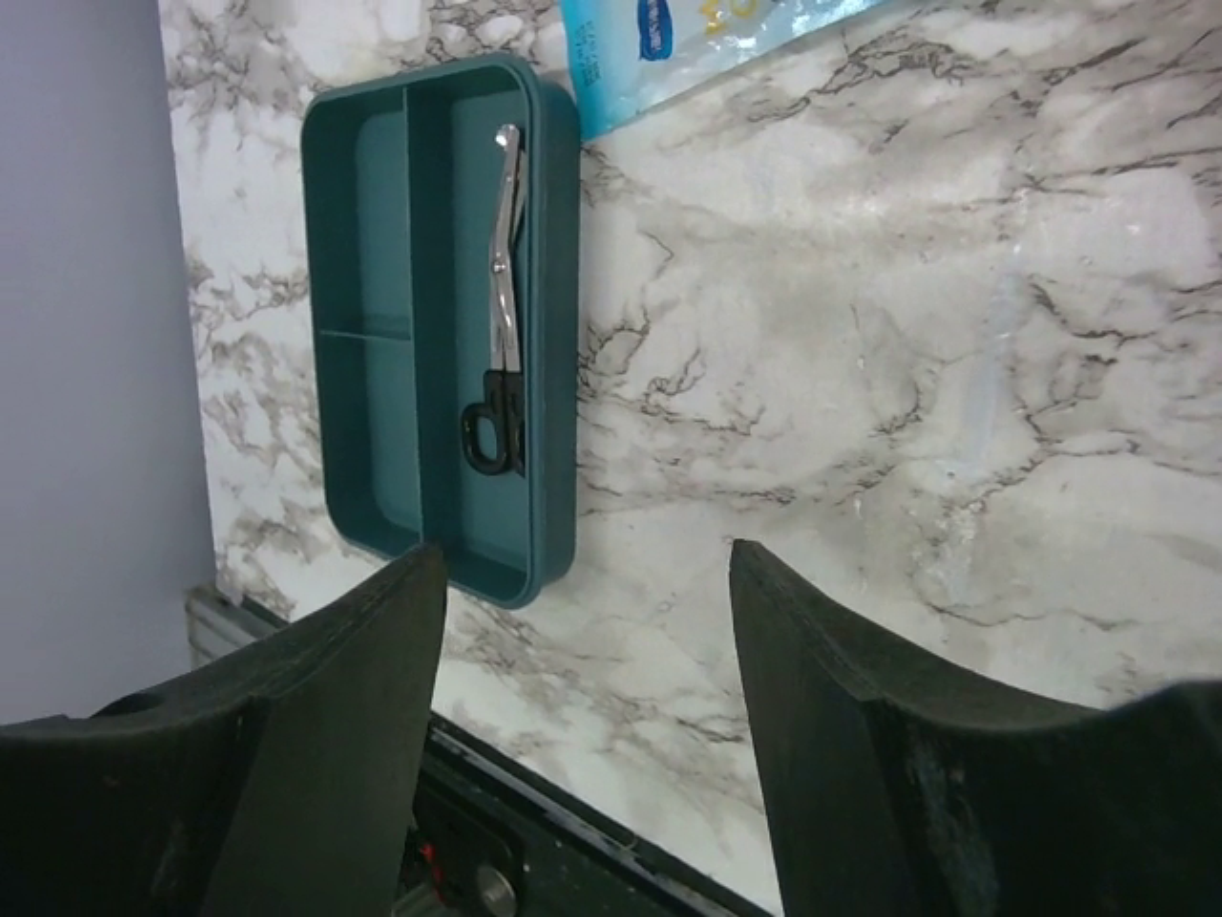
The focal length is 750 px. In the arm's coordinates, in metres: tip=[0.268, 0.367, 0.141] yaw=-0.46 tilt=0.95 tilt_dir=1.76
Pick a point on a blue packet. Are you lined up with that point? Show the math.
Blue packet: at (642, 56)
Where the gripper would land if lowered straight down: (844, 471)
Error right in the image ≈ -0.069 m
Error up in the image ≈ 0.138 m
Image right, in the arm's axes = (cos(yaw), sin(yaw)) = (cos(-0.46), sin(-0.46)) = (0.896, -0.444)
Image up, in the arm's axes = (-sin(yaw), cos(yaw)) = (0.444, 0.896)
Move = error right × image right + error up × image up = -0.069 × (0.896, -0.444) + 0.138 × (0.444, 0.896) = (-0.001, 0.154) m
Target = tip + move = (0.268, 0.367) + (-0.001, 0.154) = (0.267, 0.521) m
Distance to move = √((-0.001)² + 0.154²) = 0.154 m
Lined up (within 0.02 m)? 0.154 ≥ 0.02, so no
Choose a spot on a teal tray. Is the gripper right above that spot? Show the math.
Teal tray: at (413, 115)
Where the gripper would land if lowered straight down: (844, 471)
Error right in the image ≈ -0.175 m
Error up in the image ≈ 0.134 m
Image right, in the arm's axes = (cos(yaw), sin(yaw)) = (cos(-0.46), sin(-0.46)) = (0.896, -0.444)
Image up, in the arm's axes = (-sin(yaw), cos(yaw)) = (0.444, 0.896)
Move = error right × image right + error up × image up = -0.175 × (0.896, -0.444) + 0.134 × (0.444, 0.896) = (-0.097, 0.198) m
Target = tip + move = (0.268, 0.367) + (-0.097, 0.198) = (0.171, 0.565) m
Distance to move = √((-0.097)² + 0.198²) = 0.220 m
Lined up (within 0.02 m)? 0.220 ≥ 0.02, so no
